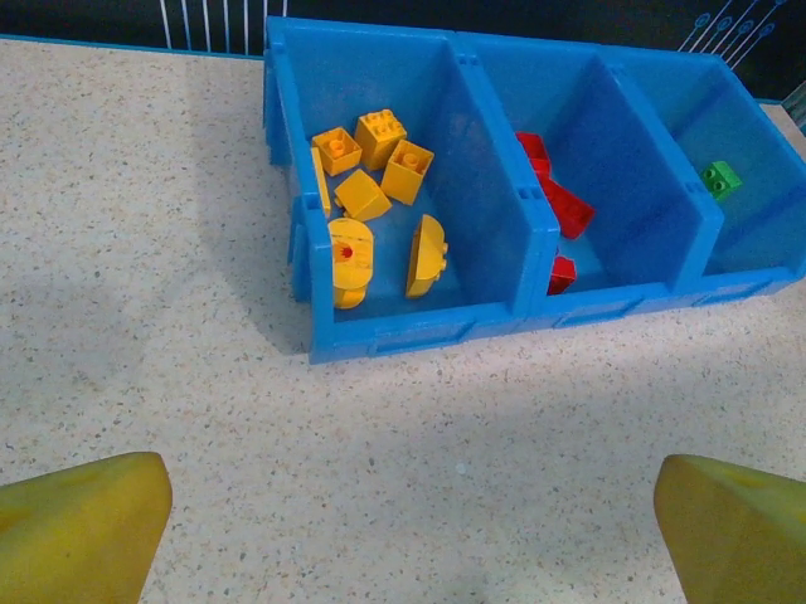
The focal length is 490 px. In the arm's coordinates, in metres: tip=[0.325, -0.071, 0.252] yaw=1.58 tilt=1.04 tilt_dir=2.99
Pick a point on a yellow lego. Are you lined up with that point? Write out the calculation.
Yellow lego: pixel (430, 248)
Where the gripper would land if lowered straight down: (300, 559)
Offset right in the picture ≈ 0.070 m
Offset up in the picture ≈ 0.218 m
Picture right, in the arm's axes = (cos(yaw), sin(yaw)) = (cos(1.58), sin(1.58)) = (-0.009, 1.000)
Picture up, in the arm's axes = (-sin(yaw), cos(yaw)) = (-1.000, -0.009)
Move = offset right · picture right + offset up · picture up = 0.070 · (-0.009, 1.000) + 0.218 · (-1.000, -0.009) = (-0.219, 0.068) m
Goal = tip + move = (0.325, -0.071) + (-0.219, 0.068) = (0.106, -0.003) m
Distance to move = √((-0.219)² + 0.068²) = 0.229 m
Lined up (within 0.02 m)? 0.229 ≥ 0.02, so no
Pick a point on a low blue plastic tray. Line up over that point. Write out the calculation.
Low blue plastic tray: pixel (631, 120)
Where the gripper would land if lowered straight down: (300, 559)
Offset right in the picture ≈ 0.228 m
Offset up in the picture ≈ 0.333 m
Picture right, in the arm's axes = (cos(yaw), sin(yaw)) = (cos(1.58), sin(1.58)) = (-0.009, 1.000)
Picture up, in the arm's axes = (-sin(yaw), cos(yaw)) = (-1.000, -0.009)
Move = offset right · picture right + offset up · picture up = 0.228 · (-0.009, 1.000) + 0.333 · (-1.000, -0.009) = (-0.335, 0.225) m
Goal = tip + move = (0.325, -0.071) + (-0.335, 0.225) = (-0.010, 0.154) m
Distance to move = √((-0.335)² + 0.225²) = 0.404 m
Lined up before the move (within 0.02 m)? 0.404 ≥ 0.02, so no
